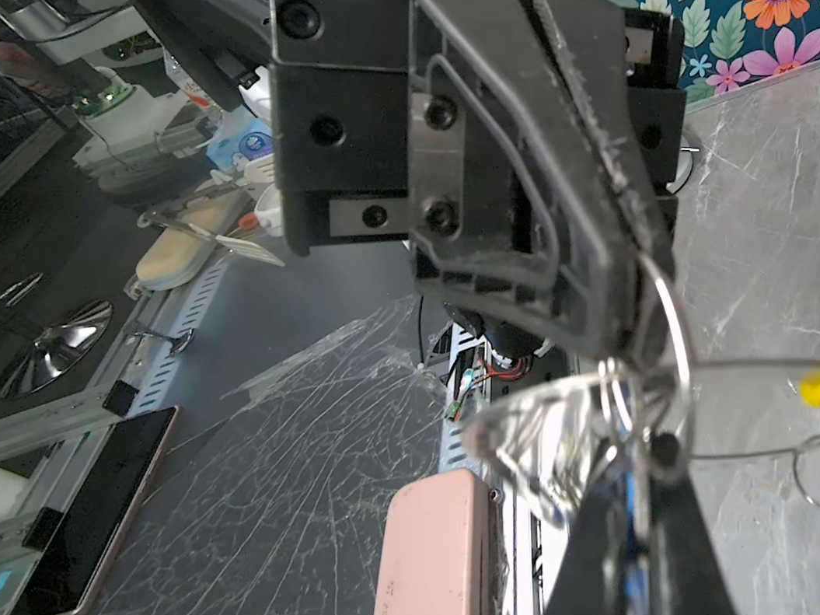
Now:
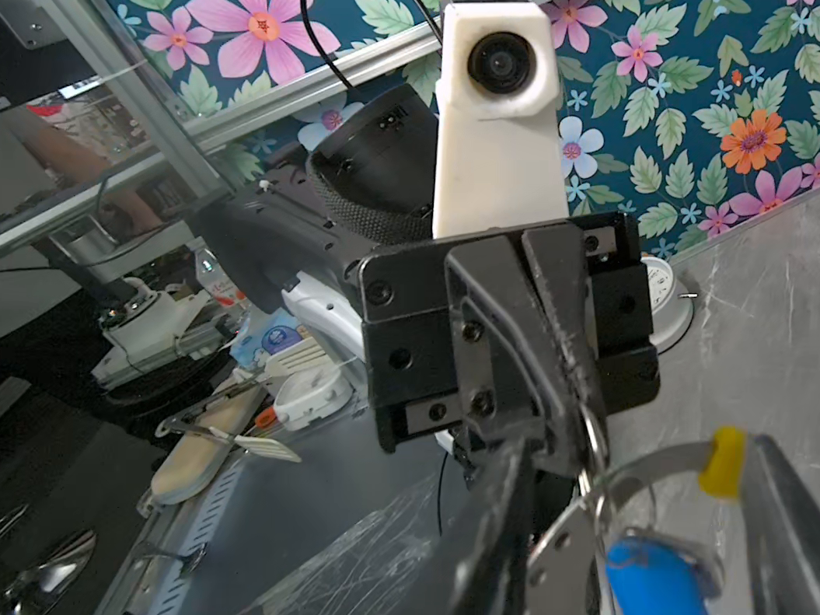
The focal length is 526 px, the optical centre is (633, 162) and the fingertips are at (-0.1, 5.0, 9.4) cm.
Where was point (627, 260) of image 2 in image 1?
[661, 79]
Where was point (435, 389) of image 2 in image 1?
[376, 185]
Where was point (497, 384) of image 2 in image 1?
[467, 196]
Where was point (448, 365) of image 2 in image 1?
[399, 155]
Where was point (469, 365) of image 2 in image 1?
[430, 162]
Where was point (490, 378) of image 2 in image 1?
[458, 185]
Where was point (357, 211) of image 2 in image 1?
out of view
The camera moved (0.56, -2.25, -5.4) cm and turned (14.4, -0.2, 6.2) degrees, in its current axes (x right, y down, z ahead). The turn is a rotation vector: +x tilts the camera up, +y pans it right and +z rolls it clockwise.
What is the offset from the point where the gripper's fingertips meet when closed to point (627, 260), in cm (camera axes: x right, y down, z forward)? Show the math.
In image 1: (661, 79)
Lens distortion: small, but non-square pixels can throw off triangulation
Estimated depth ≈ 20.9 cm
Right of the camera ≈ -0.2 cm
Down from the camera ≈ 3.7 cm
Offset = (right, down, depth) - fingertips = (-0.2, 3.7, 20.9) - (-0.1, 5.0, 9.4) = (-0.1, -1.3, 11.5) cm
Between the fingers? no
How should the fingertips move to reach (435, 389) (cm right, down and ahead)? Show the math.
In image 1: (376, 185)
Lens distortion: small
Corrected for the turn = (376, 185) rotated by (-14.4, 0.2, -6.2) degrees = (377, 351)
Shift in x = 377 - 435 = -58 px
Pixels from centre = 377 - 633 = -256 px
Depth = (focal length * move right - pixels from centre * move ahead) / shift = (526 * 0.56 - (-256) * (-5.4)) / (-58) = (294.56 - 1382.4) / (-58) = -1087.84 / (-58) = 18.8 cm
Right of the camera ≈ -7.2 cm
Down from the camera ≈ 7.7 cm
Offset = (right, down, depth) - fingertips = (-7.2, 7.7, 18.8) - (-0.1, 5.0, 9.4) = (-7.1, 2.7, 9.4) cm
Between the fingers? no
